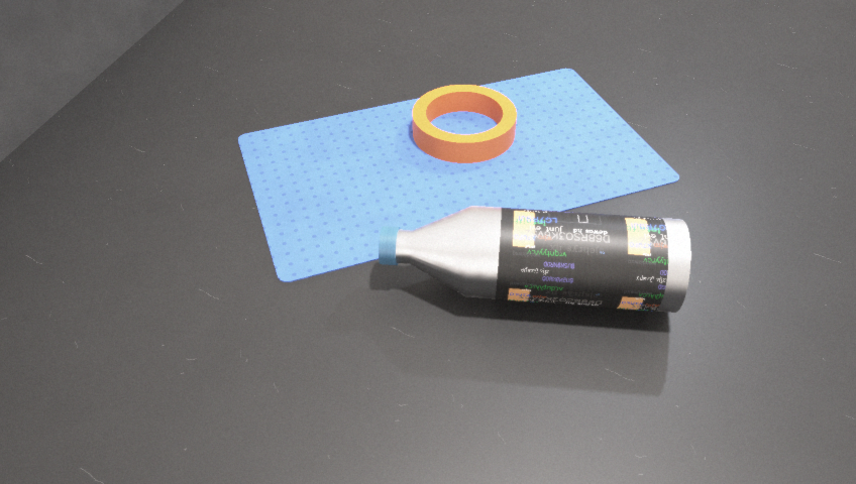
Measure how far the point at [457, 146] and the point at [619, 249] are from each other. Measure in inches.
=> 8.6 inches
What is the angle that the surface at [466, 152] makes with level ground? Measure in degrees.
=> 90°
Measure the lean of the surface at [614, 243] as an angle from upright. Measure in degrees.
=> 66°
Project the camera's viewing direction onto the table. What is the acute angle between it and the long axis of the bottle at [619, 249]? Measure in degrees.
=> 83°
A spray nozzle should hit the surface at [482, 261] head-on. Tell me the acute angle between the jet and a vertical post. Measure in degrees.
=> 57°
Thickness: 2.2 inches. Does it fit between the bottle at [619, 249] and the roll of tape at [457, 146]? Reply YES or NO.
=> YES
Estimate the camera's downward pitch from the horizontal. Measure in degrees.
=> 44°
